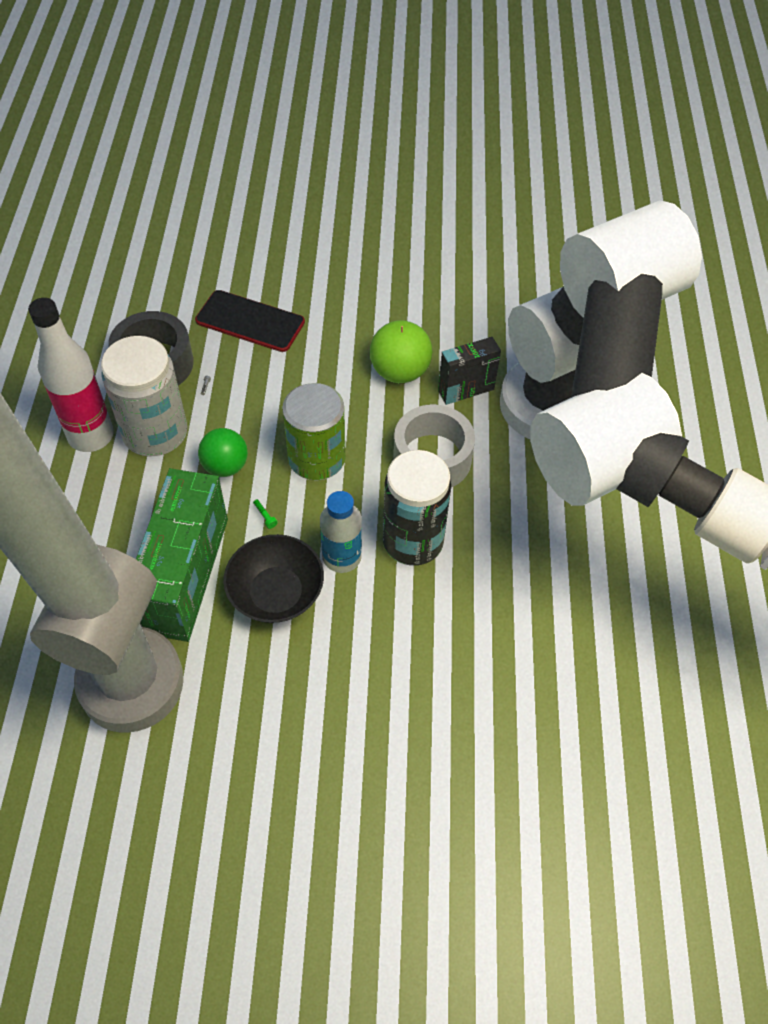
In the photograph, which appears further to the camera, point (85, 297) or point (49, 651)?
point (85, 297)

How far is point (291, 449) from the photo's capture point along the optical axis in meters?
1.22

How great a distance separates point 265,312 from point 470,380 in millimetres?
318

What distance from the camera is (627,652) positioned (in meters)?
1.14

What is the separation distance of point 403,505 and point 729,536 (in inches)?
13.62

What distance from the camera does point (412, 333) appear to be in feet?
4.24

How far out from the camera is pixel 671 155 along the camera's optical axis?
161.7 cm

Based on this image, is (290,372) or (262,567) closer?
(262,567)

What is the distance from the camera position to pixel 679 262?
100.4cm

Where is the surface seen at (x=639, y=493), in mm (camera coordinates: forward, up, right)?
(936, 18, 242)

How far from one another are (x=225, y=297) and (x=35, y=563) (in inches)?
27.40

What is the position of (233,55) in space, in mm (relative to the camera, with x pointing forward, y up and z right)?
(1743, 805, -266)

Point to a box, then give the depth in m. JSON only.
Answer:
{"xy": [182, 550], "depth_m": 1.086}

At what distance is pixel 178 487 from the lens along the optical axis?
1131 millimetres

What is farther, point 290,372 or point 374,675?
point 290,372

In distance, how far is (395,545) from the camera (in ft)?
3.81

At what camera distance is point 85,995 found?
0.93m

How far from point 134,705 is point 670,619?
2.024 feet
